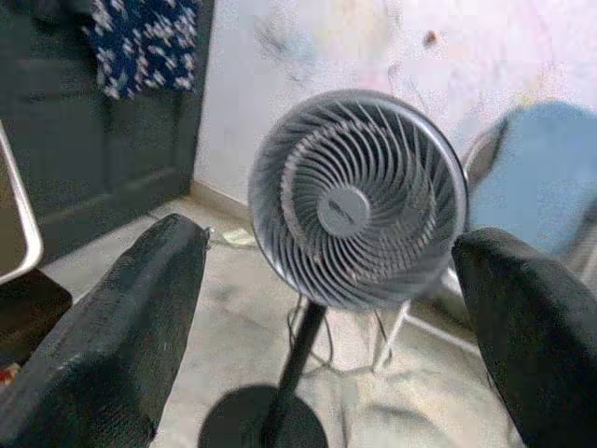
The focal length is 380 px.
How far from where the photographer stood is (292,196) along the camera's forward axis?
1.538 ft

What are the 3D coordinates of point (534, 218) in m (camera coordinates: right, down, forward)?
(0.622, -0.014, 0.993)

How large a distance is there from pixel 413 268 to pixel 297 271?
0.468 ft

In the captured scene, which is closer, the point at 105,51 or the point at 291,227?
the point at 291,227

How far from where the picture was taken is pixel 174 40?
3.536 feet

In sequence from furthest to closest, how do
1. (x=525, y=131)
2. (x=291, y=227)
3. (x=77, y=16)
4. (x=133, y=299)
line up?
(x=525, y=131) > (x=77, y=16) > (x=291, y=227) > (x=133, y=299)

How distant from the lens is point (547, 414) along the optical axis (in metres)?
0.068

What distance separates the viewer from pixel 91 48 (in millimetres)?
872

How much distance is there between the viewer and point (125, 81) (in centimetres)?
93.0

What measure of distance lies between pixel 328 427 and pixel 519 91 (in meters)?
1.013

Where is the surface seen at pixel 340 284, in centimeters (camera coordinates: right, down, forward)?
(5.2, 7.2, 45.9)

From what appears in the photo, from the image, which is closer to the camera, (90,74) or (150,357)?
(150,357)

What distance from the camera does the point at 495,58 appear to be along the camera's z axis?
3.420 ft

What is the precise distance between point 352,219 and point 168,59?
91.3cm

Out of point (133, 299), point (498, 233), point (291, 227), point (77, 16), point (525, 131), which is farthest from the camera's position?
point (525, 131)

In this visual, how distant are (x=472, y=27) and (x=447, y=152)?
856 mm

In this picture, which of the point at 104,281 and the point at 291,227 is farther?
the point at 291,227

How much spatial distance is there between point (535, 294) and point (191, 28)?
1219mm

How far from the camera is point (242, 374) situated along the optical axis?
0.949 metres

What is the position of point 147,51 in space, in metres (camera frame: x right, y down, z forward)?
(-0.407, -0.472, 1.044)

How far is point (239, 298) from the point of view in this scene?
1.163m

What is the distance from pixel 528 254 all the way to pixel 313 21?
126.5 centimetres

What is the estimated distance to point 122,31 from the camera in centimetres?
88.6
